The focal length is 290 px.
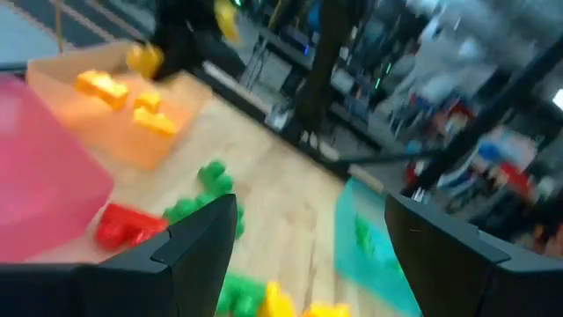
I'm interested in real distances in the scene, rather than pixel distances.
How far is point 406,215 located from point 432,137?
504.0 centimetres

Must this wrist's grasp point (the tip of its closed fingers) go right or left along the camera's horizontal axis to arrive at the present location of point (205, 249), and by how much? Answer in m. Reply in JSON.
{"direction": "left", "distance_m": 0.031}

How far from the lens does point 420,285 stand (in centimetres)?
8.4

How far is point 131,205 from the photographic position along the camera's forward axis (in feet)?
1.127

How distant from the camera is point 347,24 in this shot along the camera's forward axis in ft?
1.719

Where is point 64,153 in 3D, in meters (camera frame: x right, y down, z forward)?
(-0.230, -0.008, 0.295)

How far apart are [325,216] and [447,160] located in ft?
1.160

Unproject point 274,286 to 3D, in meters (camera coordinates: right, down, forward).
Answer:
(-0.012, 0.148, 0.335)

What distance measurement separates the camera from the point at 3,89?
12.05 inches

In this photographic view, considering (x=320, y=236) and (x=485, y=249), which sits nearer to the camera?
(x=485, y=249)

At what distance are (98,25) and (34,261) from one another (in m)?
3.230

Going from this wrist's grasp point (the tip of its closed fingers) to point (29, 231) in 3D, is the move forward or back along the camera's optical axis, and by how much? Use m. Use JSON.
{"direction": "forward", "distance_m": 0.111}

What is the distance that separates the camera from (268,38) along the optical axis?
1211 mm

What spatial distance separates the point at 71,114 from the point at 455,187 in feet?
12.666

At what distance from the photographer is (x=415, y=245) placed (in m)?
0.086

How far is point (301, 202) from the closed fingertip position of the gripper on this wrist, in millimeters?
465

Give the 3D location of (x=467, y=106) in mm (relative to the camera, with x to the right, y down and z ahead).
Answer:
(2801, -824, 4311)

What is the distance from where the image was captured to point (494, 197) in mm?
3230

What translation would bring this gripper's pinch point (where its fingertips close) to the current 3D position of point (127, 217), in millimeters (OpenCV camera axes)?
(-172, 40, 184)

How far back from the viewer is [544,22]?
11.112 ft

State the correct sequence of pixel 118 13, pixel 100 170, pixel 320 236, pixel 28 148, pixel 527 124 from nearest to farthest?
pixel 100 170, pixel 28 148, pixel 320 236, pixel 118 13, pixel 527 124

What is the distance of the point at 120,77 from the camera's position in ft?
1.772

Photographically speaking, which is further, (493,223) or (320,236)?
(493,223)

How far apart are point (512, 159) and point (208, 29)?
3850mm

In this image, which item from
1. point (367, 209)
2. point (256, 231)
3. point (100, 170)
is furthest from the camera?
point (367, 209)

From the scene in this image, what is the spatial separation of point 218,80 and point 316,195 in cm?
42.3

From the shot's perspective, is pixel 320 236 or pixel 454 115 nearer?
pixel 320 236
